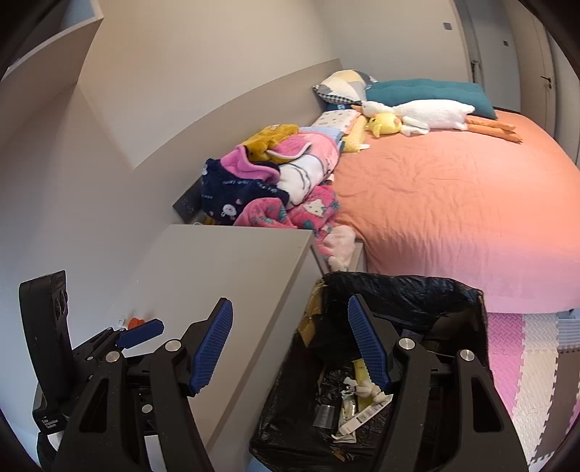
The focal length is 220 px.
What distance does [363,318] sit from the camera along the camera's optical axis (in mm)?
95

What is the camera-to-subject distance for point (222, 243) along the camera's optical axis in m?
0.46

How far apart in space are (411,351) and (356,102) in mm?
1720

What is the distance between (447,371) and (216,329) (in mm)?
101

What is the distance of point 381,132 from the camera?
3.600 ft

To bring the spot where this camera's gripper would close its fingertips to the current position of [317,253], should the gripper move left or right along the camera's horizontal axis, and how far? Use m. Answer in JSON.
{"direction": "right", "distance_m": 0.049}

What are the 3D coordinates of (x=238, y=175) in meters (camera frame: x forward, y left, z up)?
(0.608, 0.151, 0.197)

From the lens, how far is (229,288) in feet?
1.19

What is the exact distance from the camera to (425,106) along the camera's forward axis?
0.97 meters

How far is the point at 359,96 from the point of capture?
1.33 metres

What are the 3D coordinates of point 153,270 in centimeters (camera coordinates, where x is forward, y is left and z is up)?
(49.7, 35.8, -6.8)

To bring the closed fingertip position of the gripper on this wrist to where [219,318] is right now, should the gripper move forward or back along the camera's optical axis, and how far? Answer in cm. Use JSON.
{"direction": "back", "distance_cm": 3.1}

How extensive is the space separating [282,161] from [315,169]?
0.13 m

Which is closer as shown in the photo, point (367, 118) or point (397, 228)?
point (397, 228)

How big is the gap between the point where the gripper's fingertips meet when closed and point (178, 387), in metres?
0.08

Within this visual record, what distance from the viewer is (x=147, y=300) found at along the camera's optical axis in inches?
16.71

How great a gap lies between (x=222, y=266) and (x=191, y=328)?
333 mm

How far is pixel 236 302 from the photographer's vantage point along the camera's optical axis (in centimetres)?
33.6

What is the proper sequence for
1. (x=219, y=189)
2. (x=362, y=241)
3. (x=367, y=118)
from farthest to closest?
(x=367, y=118), (x=362, y=241), (x=219, y=189)

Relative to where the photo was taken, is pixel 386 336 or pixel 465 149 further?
pixel 465 149

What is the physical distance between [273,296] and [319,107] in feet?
5.27

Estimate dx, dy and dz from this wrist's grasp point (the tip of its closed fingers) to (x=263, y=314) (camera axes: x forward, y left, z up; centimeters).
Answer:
(17.7, 4.0, -6.3)

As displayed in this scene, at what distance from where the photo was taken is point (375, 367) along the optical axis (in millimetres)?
74

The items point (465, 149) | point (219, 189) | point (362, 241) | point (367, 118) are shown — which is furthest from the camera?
point (367, 118)

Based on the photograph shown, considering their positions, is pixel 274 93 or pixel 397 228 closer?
pixel 397 228

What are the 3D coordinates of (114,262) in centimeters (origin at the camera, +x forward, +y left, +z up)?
(47.8, 49.6, -5.1)

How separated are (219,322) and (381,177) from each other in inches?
36.56
